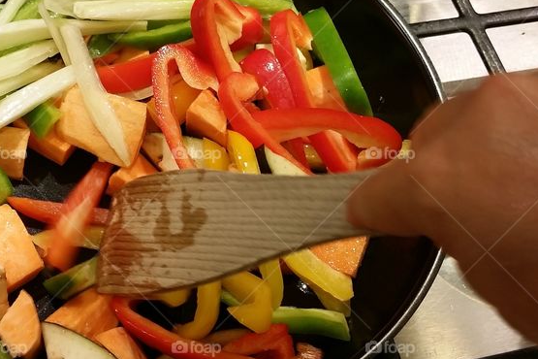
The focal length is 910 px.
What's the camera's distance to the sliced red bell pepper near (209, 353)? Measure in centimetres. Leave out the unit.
39.6
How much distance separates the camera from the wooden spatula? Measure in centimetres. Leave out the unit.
35.3
